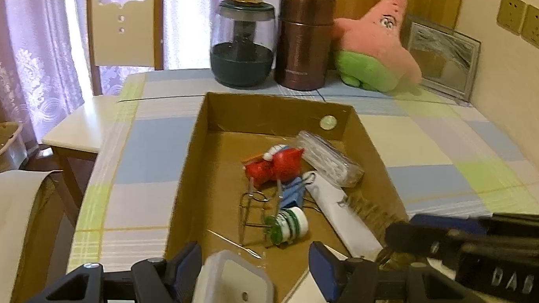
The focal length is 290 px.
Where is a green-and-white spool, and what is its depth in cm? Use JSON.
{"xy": [287, 226], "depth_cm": 27.6}
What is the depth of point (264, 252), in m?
0.283
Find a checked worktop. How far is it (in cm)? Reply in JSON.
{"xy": [440, 145], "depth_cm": 45.7}
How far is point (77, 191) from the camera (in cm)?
112.2
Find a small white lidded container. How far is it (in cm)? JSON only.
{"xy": [233, 289], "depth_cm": 20.1}
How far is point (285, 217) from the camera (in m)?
0.280
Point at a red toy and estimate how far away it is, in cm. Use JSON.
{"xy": [275, 163], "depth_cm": 33.2}
